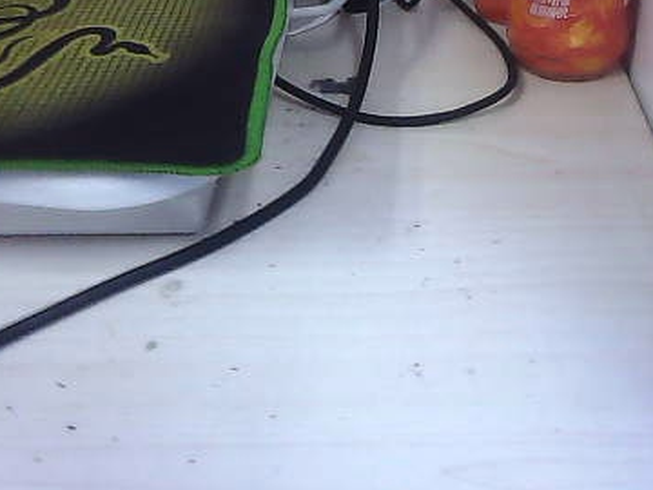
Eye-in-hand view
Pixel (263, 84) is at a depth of twelve inches.
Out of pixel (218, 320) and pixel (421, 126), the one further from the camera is pixel (421, 126).
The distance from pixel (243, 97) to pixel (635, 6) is nine inches.
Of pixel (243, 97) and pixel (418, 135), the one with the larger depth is pixel (418, 135).
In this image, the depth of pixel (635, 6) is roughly sixteen inches.
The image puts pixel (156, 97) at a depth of twelve inches.
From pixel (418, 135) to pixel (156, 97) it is six inches.
